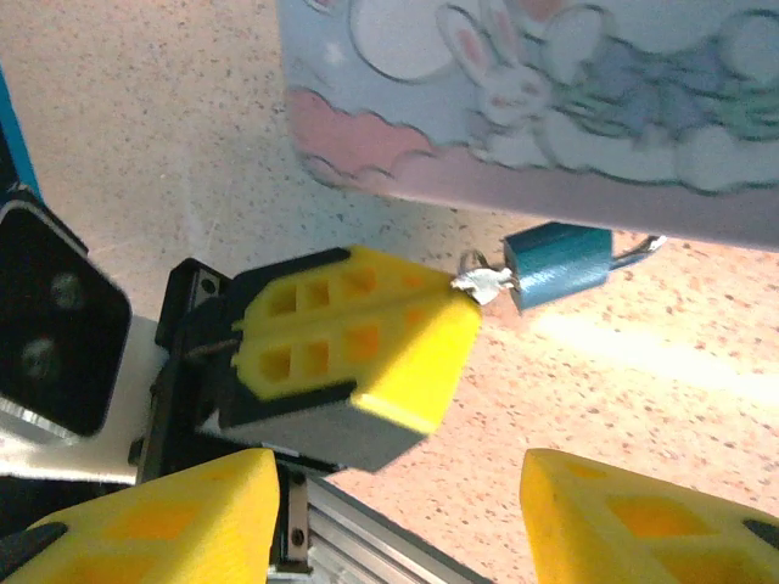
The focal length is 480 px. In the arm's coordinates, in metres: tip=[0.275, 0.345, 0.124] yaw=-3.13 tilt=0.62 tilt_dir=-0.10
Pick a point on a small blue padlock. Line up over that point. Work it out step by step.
Small blue padlock: pixel (559, 263)
Where the gripper would land: (574, 292)
Error right in the picture ≈ 0.010 m (measured in the arm's xy plane; from this camera angle, the point appears left of the landing spot)
Error up in the picture ≈ 0.030 m
Picture right, in the arm's axes = (cos(yaw), sin(yaw)) = (cos(-3.13), sin(-3.13)) = (-1.000, -0.012)
Picture up, in the arm's axes = (-sin(yaw), cos(yaw)) = (0.012, -1.000)
Move = error right × picture right + error up × picture up = 0.010 × (-1.000, -0.012) + 0.030 × (0.012, -1.000) = (-0.010, -0.030) m
New position = tip + move = (0.275, 0.345) + (-0.010, -0.030) = (0.265, 0.315) m
Length of the move = √((-0.010)² + (-0.030)²) = 0.032 m
Already lined up (within 0.02 m)? 0.032 ≥ 0.02, so no
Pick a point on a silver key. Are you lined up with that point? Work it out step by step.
Silver key: pixel (486, 286)
Where the gripper would land: (574, 292)
Error right in the picture ≈ -0.006 m
Error up in the picture ≈ 0.023 m
Picture right, in the arm's axes = (cos(yaw), sin(yaw)) = (cos(-3.13), sin(-3.13)) = (-1.000, -0.012)
Picture up, in the arm's axes = (-sin(yaw), cos(yaw)) = (0.012, -1.000)
Move = error right × picture right + error up × picture up = -0.006 × (-1.000, -0.012) + 0.023 × (0.012, -1.000) = (0.006, -0.023) m
New position = tip + move = (0.275, 0.345) + (0.006, -0.023) = (0.281, 0.322) m
Length of the move = √(0.006² + (-0.023)²) = 0.024 m
Lined up (within 0.02 m)? 0.024 ≥ 0.02, so no
